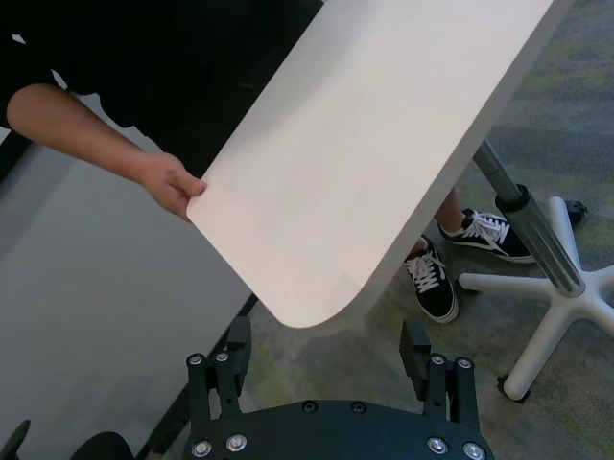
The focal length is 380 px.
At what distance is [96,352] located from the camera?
4.658ft

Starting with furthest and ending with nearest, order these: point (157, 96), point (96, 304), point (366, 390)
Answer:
point (96, 304) > point (366, 390) > point (157, 96)

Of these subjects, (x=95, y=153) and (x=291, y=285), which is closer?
(x=291, y=285)

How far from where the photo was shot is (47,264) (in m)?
1.245

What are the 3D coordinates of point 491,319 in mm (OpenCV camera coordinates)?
(475, 215, 940)

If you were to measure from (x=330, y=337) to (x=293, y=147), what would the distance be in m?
1.005

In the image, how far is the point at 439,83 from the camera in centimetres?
24.9

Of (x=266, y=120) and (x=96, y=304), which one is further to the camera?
(x=96, y=304)

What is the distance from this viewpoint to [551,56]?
122.6cm

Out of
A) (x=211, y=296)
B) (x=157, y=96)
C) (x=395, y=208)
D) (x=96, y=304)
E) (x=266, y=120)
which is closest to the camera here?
(x=395, y=208)

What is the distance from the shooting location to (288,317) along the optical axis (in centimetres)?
23.7

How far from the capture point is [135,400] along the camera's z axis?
156.9 centimetres

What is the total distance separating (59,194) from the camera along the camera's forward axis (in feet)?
3.953

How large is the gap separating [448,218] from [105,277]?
1174mm

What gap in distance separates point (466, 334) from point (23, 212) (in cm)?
135.2

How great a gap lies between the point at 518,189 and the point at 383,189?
0.429 m

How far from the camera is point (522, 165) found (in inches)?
43.12

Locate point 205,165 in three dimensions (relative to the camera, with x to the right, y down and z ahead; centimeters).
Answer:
(-17.0, -12.1, 66.1)

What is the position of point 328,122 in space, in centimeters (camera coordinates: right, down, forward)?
(2.3, -10.0, 33.6)

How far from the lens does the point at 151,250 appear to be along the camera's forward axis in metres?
1.406

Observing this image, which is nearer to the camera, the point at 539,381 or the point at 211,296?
the point at 539,381

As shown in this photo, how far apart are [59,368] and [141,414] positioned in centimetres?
41.9

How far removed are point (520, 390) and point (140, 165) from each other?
825 millimetres
